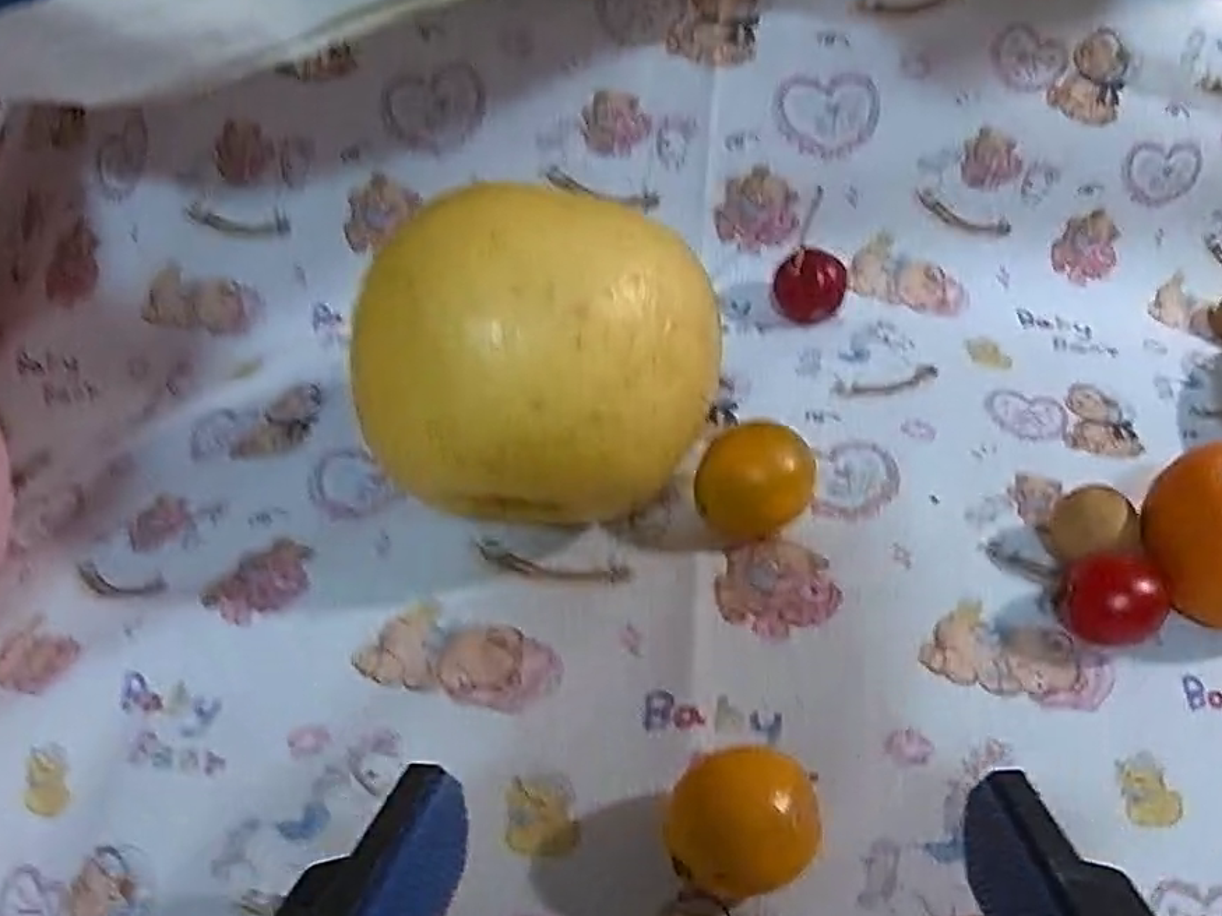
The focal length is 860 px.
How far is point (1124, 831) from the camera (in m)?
0.162
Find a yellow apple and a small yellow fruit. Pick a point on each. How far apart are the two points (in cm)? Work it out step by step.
Yellow apple: pixel (536, 337), depth ≈ 15.5 cm
Small yellow fruit: pixel (746, 809), depth ≈ 13.9 cm
Offset in the image plane ≈ 9.2 cm
Depth offset = 15.5 - 13.9 = 1.6 cm
Straight-line distance = √(offset in the image plane² + depth offset²) = √(9.2² + 1.6²) = 9.3 cm
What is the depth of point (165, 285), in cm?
25.8
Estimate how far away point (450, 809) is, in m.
0.106
